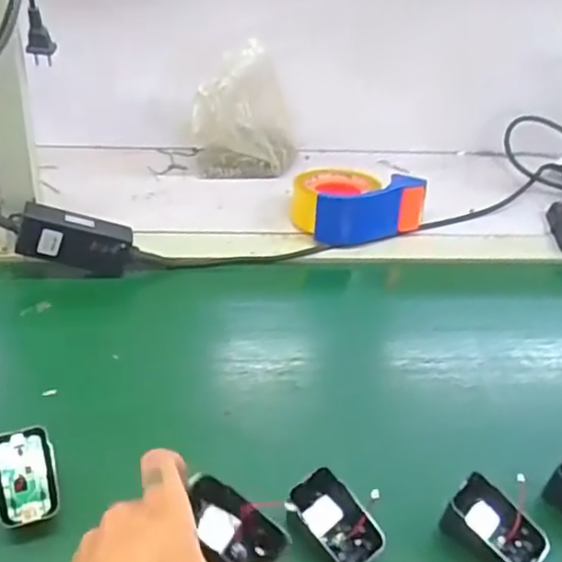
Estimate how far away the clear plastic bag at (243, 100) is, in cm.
86.8
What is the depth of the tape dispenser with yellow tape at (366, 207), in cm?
79.3
